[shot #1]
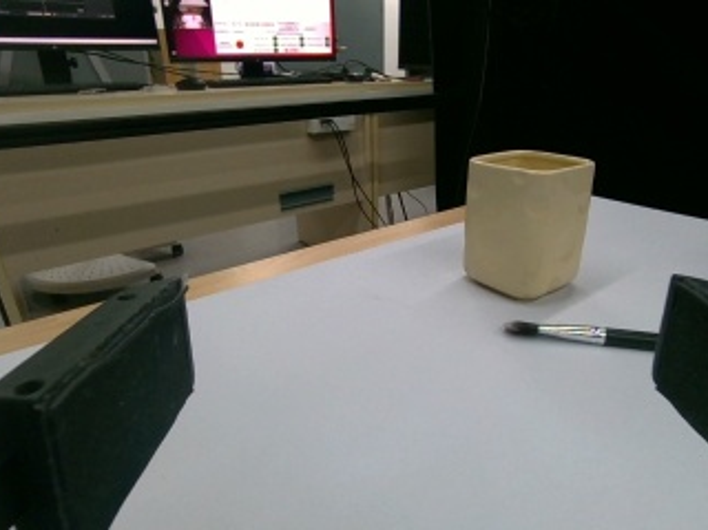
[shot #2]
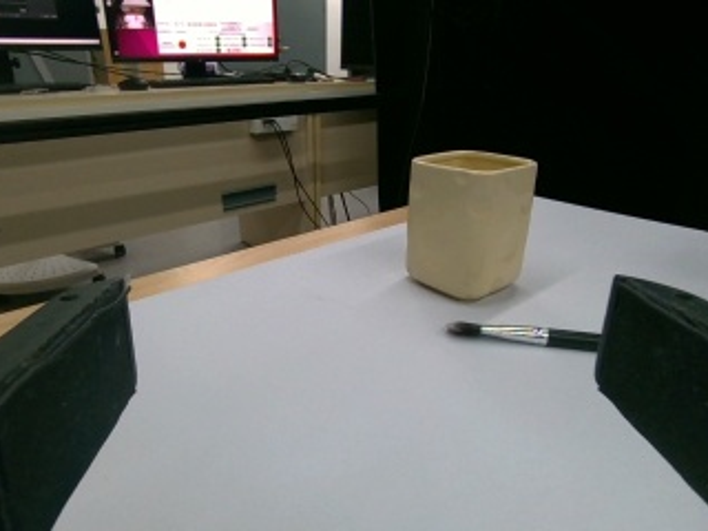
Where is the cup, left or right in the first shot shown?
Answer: Right
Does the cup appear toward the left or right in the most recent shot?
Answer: Right
